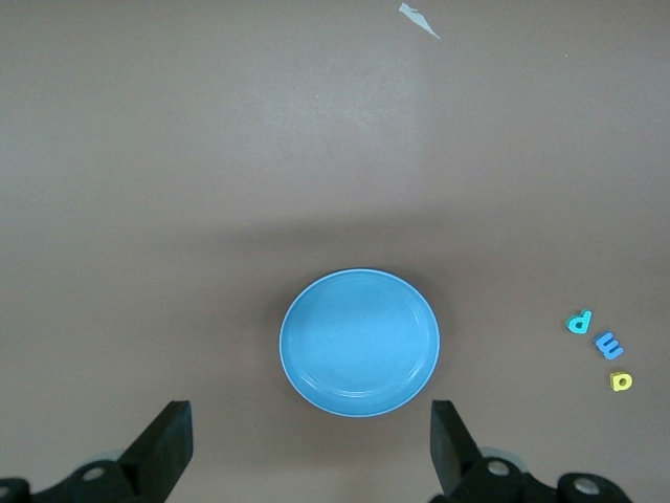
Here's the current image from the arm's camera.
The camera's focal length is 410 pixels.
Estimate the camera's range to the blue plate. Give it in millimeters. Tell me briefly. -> That's 518 mm.
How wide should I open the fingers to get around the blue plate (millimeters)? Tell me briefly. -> 197 mm wide.
